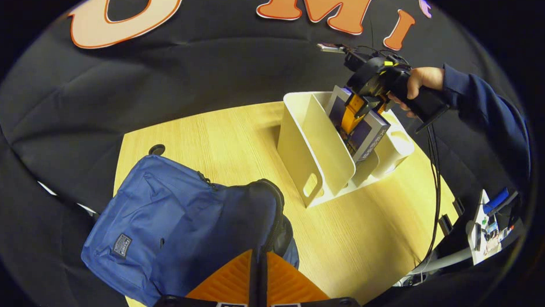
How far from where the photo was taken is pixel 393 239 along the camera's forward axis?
15.42 inches

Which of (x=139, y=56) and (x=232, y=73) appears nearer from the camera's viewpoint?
(x=139, y=56)

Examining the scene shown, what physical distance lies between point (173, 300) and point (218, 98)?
631 millimetres

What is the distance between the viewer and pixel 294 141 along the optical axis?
0.431 meters

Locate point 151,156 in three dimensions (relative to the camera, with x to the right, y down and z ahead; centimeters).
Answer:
(-25.1, 0.0, 33.0)

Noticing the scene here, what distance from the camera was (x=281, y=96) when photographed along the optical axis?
0.699 meters

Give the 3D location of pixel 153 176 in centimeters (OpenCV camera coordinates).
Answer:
(-23.3, 4.4, 31.1)

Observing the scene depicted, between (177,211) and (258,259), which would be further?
(177,211)

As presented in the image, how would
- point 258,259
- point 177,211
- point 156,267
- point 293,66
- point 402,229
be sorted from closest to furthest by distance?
point 258,259
point 156,267
point 177,211
point 402,229
point 293,66

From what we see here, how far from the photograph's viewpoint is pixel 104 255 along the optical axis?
0.172 m

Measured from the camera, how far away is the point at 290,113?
41.7cm

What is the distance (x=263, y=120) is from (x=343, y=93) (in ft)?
1.054

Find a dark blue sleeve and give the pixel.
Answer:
(482,112)

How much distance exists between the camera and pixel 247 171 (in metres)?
0.492

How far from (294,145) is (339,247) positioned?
296 millimetres

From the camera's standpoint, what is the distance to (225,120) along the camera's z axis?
0.631 meters

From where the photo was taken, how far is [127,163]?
1.529 feet

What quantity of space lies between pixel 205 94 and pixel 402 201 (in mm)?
745
